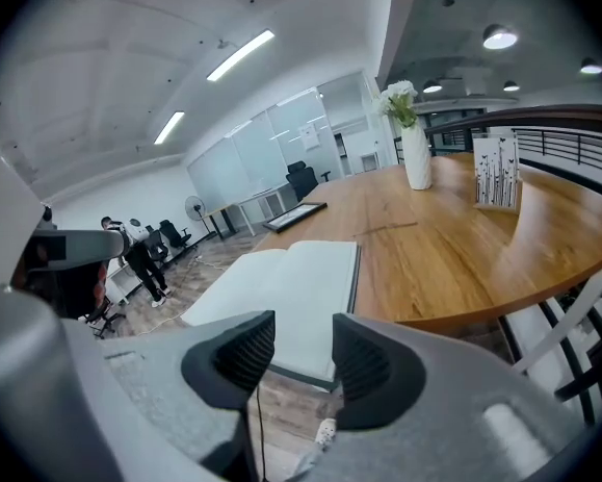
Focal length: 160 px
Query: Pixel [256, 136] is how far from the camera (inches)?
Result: 118.6
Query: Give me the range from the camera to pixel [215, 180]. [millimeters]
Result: 3818
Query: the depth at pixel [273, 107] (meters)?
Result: 2.614
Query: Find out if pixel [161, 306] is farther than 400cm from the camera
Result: no
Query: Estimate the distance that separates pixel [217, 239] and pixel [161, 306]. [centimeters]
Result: 235.7
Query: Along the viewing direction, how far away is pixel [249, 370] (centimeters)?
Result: 6.9
